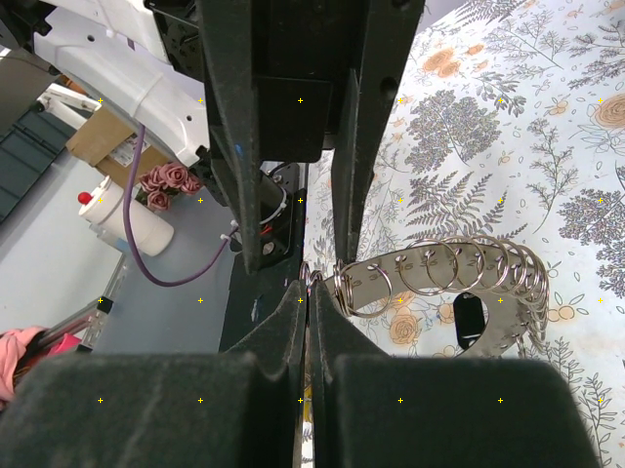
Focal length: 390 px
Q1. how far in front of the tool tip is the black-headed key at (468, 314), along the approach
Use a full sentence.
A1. Along the gripper's pointing direction, the black-headed key at (468, 314) lies ahead of the fingertips by 6.1 cm.

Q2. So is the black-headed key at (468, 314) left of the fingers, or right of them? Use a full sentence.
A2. In the photo, the black-headed key at (468, 314) is found to the right of the gripper.

